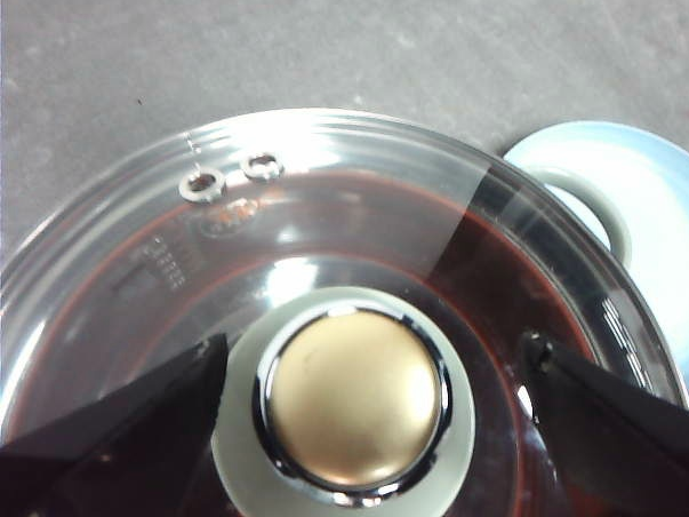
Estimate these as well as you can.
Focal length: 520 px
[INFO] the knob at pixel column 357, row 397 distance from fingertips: 0.02 metres
